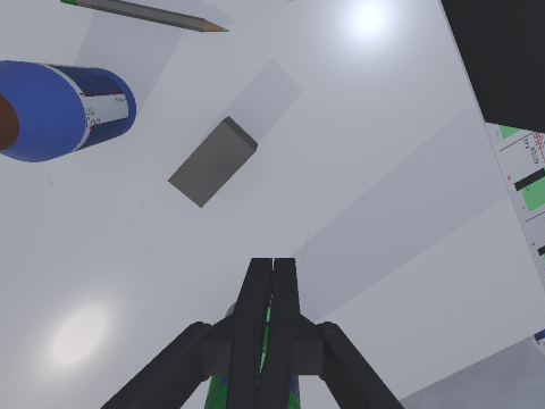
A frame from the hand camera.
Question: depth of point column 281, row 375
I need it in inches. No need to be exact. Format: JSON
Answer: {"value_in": 4}

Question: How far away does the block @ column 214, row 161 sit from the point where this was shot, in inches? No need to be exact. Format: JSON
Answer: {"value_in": 10}

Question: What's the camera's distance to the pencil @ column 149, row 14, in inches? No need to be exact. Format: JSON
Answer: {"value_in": 9}

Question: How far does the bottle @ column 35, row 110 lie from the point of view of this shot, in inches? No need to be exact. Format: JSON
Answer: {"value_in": 7}

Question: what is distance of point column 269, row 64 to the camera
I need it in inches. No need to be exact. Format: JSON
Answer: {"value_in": 10}

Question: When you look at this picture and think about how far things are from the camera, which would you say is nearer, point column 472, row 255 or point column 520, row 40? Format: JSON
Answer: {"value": "point column 472, row 255"}

